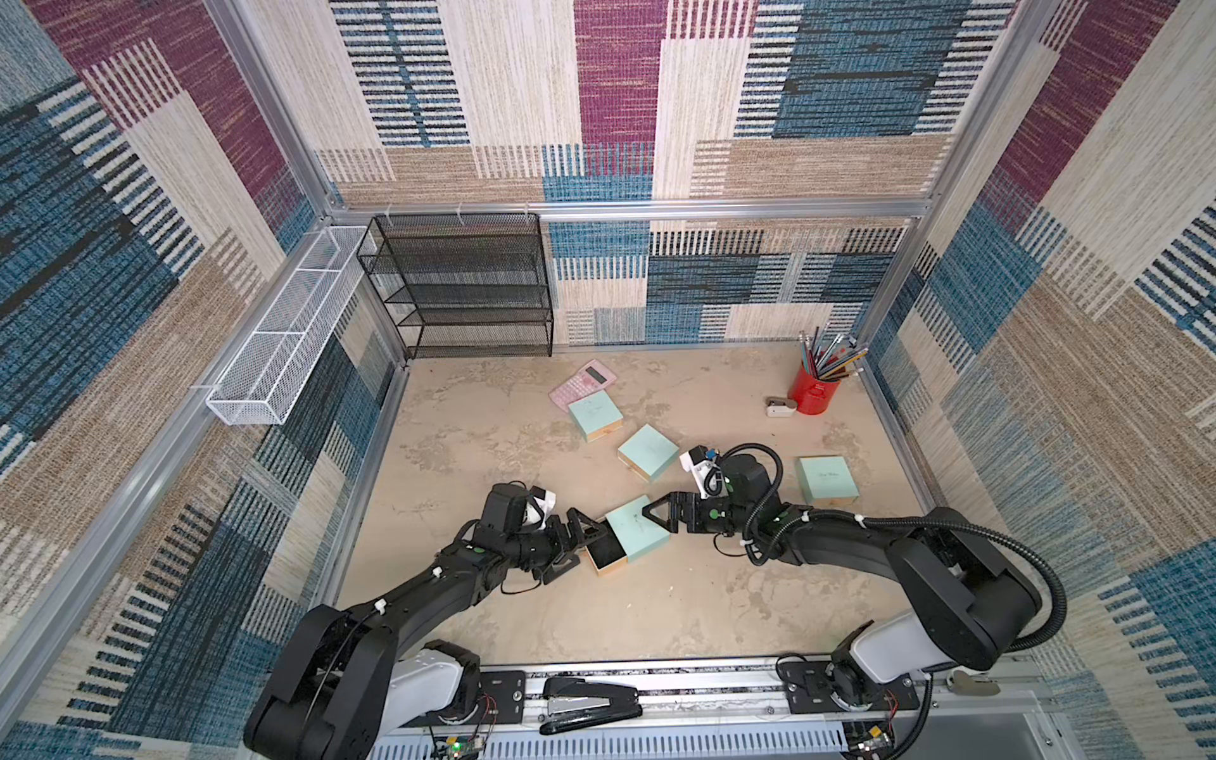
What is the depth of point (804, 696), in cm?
74.3
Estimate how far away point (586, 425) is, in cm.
104.6
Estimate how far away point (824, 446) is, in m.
1.043
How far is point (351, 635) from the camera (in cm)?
46.0
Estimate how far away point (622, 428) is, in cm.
107.2
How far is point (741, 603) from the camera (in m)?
0.844
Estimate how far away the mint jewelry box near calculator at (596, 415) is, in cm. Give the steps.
Real size ≈ 10.2 cm
Edges: (575, 424), (617, 406)
Size in pixels = √((617 - 575)² + (424 - 406)²) = 46 px
Focal length ≈ 480 px
Depth = focal length · real size / size in pixels = 480 · 10.2 / 46 = 106.4 cm
